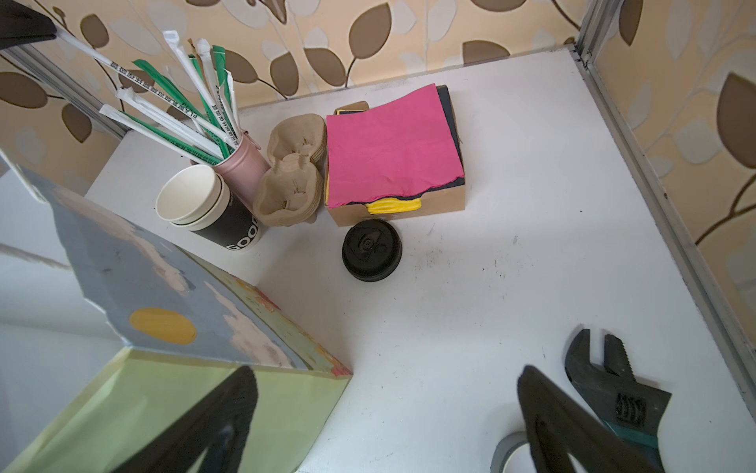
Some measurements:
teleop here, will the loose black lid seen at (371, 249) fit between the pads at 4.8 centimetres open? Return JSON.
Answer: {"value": false}
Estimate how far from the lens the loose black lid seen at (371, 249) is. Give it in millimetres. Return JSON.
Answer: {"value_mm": 376}
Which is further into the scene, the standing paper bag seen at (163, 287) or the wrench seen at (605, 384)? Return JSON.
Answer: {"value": "wrench"}
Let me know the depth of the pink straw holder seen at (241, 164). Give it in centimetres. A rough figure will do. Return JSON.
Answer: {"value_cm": 41}
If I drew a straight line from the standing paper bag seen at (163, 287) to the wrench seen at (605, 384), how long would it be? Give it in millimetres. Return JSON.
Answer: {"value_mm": 385}
